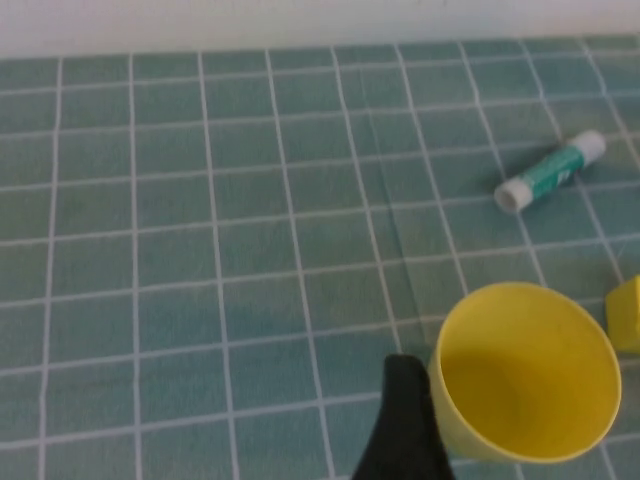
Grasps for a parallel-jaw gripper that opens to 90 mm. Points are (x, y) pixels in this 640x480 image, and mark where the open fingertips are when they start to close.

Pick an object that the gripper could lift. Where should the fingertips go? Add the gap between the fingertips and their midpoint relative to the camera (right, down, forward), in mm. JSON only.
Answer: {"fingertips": [[528, 155], [574, 198]], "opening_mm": 41, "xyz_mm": [148, -45, 397]}

